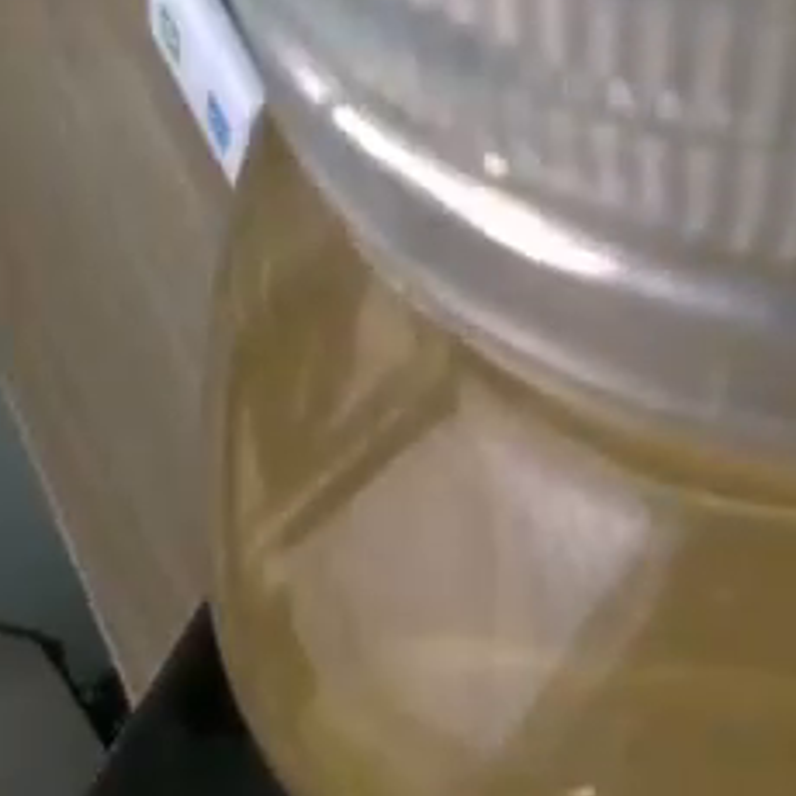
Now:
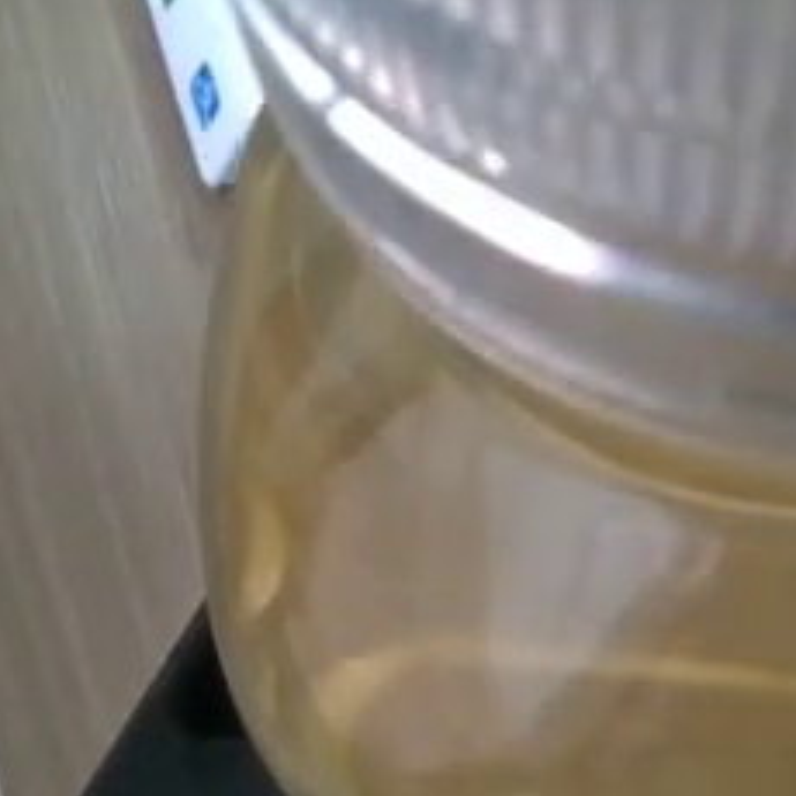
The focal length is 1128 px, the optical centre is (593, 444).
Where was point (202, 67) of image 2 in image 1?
[209, 97]
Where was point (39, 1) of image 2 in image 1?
[86, 93]
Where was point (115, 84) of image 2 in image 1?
[158, 142]
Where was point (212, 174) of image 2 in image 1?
[242, 188]
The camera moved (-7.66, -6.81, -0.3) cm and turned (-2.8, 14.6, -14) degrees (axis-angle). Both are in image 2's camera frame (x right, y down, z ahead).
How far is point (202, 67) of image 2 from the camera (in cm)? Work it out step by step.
Same point in image 1: (209, 97)
Lens distortion: small
Corrected for the turn = (209, 97) rotated by (2.8, -14.6, 14) degrees = (-36, -144)
Parallax in x = -36 - 202 = -238 px
Pixels from centre = -36 - 593 = -629 px
Depth = (focal length · move right - pixels from centre · move ahead) / parallax = (1128 · (-7.66) - (-629) · (-0.3)) / (-238) = (-8640.48 - 188.7) / (-238) = -8829.18 / (-238) = 37.1 cm
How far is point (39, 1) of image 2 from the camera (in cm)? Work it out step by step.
Same point in image 1: (86, 93)
Lens distortion: small
Corrected for the turn = (86, 93) rotated by (2.8, -14.6, 14) degrees = (-192, -202)
Parallax in x = -192 - 39 = -231 px
Pixels from centre = -192 - 593 = -785 px
Depth = (focal length · move right - pixels from centre · move ahead) / parallax = (1128 · (-7.66) - (-785) · (-0.3)) / (-231) = (-8640.48 - 235.5) / (-231) = -8875.98 / (-231) = 38.4 cm
